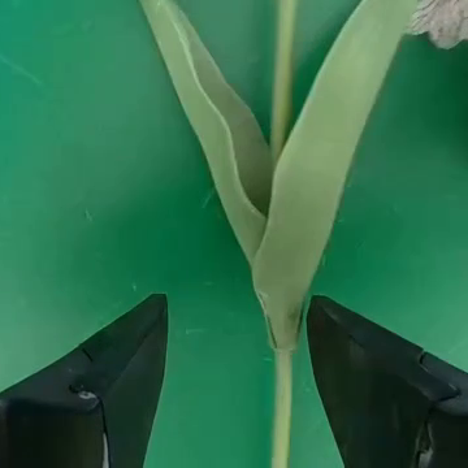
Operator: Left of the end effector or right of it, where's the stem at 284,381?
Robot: right
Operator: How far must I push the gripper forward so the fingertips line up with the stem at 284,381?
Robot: approximately 1.7 cm
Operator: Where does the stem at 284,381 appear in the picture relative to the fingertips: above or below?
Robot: below
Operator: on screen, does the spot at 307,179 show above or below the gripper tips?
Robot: above
